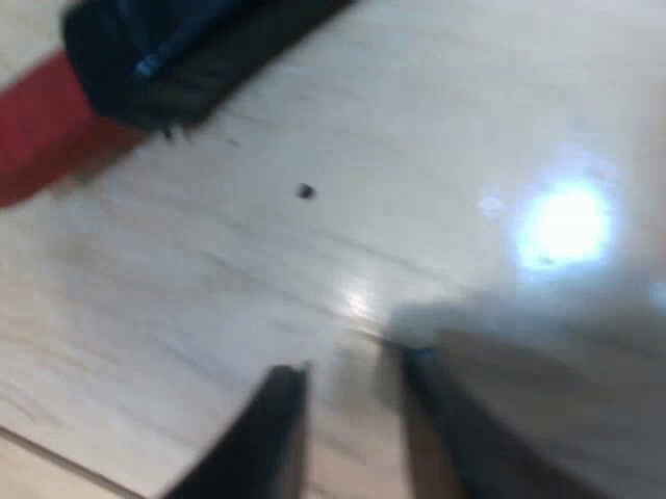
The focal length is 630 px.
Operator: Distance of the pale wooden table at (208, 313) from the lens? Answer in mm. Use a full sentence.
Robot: The pale wooden table at (208, 313) appears at a camera distance of 159 mm.
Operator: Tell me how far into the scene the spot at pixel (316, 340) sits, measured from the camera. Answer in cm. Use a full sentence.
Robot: The camera is separated from the spot at pixel (316, 340) by 14.8 cm.
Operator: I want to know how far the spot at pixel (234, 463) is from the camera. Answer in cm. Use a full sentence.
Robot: From the lens, the spot at pixel (234, 463) is about 8.0 cm away.
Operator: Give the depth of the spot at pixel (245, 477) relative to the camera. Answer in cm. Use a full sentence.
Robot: The estimated depth of the spot at pixel (245, 477) from the camera is 7.5 cm.
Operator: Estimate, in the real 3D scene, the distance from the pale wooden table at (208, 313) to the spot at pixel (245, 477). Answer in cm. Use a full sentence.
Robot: The pale wooden table at (208, 313) and the spot at pixel (245, 477) are 8.8 cm apart.
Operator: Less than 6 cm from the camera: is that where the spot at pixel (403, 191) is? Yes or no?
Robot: no
